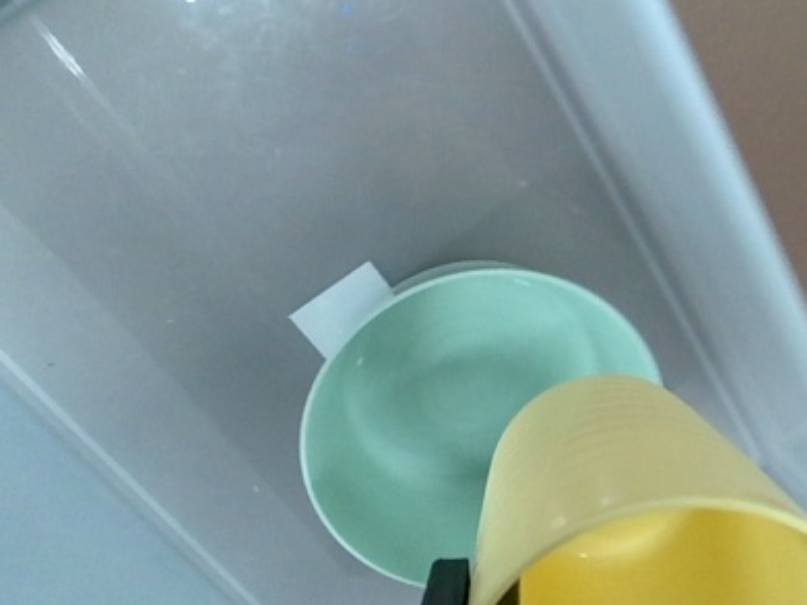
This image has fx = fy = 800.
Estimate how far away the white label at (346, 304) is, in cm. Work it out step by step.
Physical size ≈ 3.5 cm
Edges: (308, 338), (380, 276)
Size in pixels = √((380 - 308)² + (338 - 276)²) = 95 px
Distance from the camera = focal length × physical size / size in pixels = 800 × 3.5 / 95 = 29.5 cm
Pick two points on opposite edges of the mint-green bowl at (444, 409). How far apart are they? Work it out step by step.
Physical size ≈ 12.0 cm
Edges: (327, 524), (579, 286)
Size in pixels = √((579 - 327)² + (524 - 286)²) = 347 px
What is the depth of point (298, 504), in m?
0.318
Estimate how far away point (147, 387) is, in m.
0.287
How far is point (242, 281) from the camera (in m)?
0.278
